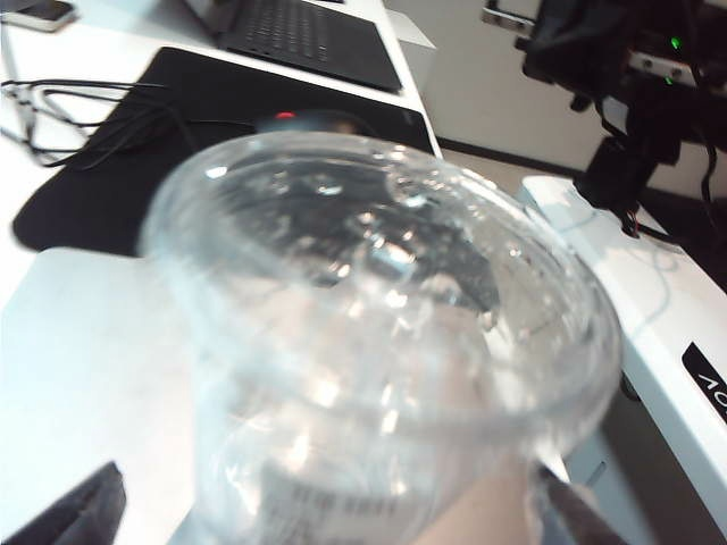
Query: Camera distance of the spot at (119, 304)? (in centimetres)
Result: The z-distance from the camera to the spot at (119, 304) is 23.2 centimetres.
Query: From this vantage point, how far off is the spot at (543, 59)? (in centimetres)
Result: In this image, the depth of the spot at (543, 59) is roughly 35.9 centimetres.
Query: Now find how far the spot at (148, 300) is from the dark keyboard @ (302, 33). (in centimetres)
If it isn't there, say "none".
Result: A string stretched from the dark keyboard @ (302, 33) to the spot at (148, 300) would measure 54.9 centimetres.
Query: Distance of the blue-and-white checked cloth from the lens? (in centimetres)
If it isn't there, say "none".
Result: none
